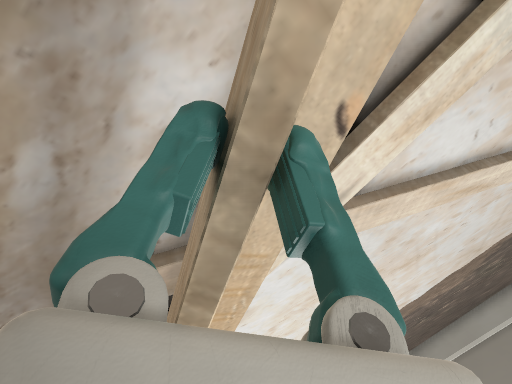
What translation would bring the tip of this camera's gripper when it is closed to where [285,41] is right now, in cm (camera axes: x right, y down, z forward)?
(1.0, -1.7, -4.0)

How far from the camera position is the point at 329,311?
0.07 metres

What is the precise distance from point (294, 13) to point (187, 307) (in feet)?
0.38

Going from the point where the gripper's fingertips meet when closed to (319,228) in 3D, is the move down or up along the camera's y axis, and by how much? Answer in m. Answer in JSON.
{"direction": "down", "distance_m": 0.027}

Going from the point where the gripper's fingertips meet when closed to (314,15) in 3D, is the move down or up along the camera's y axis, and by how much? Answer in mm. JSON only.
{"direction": "up", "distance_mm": 22}

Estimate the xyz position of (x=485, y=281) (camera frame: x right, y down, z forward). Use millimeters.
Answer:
(682, 266, 1063)

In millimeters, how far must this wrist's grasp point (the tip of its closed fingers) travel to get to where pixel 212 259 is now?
43

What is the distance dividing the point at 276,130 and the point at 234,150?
0.01 m

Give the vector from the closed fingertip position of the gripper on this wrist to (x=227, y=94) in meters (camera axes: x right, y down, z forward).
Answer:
(-0.015, -0.046, 0.108)

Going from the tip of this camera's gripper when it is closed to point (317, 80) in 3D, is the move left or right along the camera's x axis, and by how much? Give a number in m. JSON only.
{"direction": "right", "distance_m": 0.039}

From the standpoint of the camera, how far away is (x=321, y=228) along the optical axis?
9.4 centimetres

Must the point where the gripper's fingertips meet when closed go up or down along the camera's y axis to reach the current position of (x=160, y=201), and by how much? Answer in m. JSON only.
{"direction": "down", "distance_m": 0.019}

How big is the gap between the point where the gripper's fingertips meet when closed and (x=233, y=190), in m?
0.02

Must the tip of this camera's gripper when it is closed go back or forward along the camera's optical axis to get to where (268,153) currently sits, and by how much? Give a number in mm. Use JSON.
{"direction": "back", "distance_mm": 21}

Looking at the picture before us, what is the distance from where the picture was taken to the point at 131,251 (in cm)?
7.2

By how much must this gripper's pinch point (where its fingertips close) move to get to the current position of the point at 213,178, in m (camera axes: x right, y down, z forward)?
(-0.011, 0.012, 0.004)

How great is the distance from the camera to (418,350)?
4.687ft

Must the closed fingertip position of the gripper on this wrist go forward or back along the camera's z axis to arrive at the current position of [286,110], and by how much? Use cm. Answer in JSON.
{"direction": "back", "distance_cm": 2.9}

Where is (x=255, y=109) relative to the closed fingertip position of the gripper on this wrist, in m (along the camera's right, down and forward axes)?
(0.003, -0.004, -0.029)
